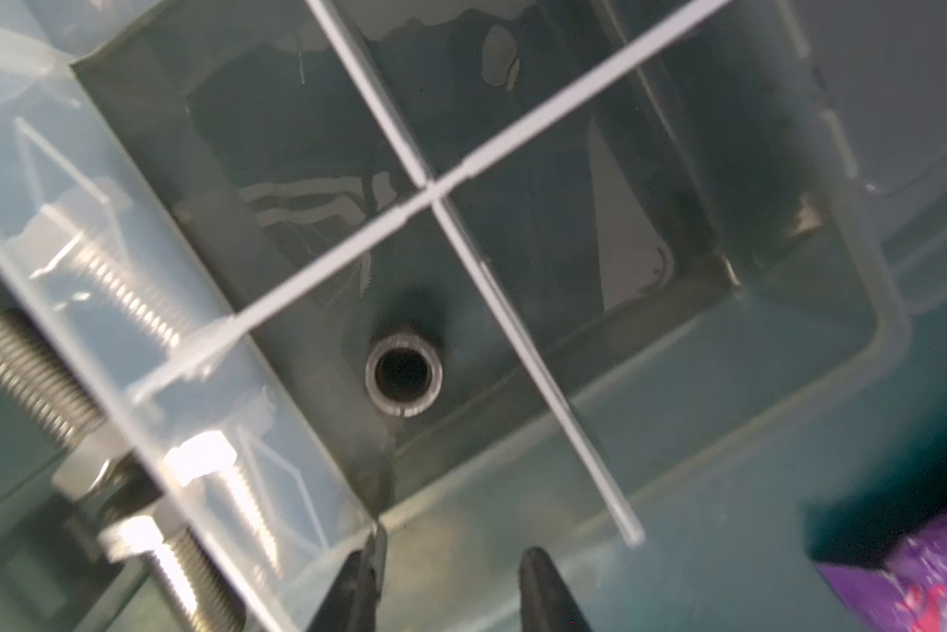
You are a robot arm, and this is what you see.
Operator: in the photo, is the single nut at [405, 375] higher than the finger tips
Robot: yes
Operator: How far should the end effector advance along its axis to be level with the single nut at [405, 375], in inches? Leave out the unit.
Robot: 2.1
